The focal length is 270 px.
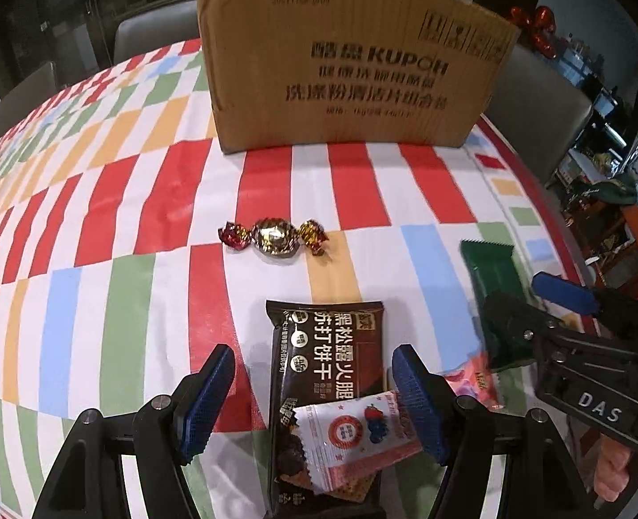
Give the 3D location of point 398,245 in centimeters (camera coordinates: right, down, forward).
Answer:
(5.2, -1.0, 17.5)

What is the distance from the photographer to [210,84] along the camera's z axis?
5.68 inches

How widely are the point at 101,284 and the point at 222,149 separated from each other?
13.8 cm

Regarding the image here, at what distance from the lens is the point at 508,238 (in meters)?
0.191

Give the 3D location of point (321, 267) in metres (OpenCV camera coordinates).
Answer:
(0.001, 0.005, 0.162)

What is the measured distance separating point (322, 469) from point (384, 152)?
0.229 meters

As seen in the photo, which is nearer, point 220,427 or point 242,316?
point 220,427

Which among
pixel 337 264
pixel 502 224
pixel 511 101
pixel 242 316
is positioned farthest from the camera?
pixel 511 101

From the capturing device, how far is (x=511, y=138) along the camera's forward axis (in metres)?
0.475

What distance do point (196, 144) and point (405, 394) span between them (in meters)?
0.241

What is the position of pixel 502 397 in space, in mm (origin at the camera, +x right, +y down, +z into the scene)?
(118, 85, 129)

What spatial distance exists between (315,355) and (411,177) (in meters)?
0.163

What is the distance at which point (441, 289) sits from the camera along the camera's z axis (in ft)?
0.532

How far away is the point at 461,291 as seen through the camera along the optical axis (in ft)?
0.533

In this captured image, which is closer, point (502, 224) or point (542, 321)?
point (542, 321)

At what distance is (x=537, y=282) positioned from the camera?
0.152 meters

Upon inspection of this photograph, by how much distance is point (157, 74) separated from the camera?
0.307m

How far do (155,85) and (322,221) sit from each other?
0.349 m

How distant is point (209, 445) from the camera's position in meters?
0.107

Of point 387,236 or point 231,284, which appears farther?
point 387,236

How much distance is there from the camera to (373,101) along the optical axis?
182 millimetres

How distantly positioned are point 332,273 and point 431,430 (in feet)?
0.353

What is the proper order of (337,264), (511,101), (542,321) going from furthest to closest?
(511,101) → (337,264) → (542,321)
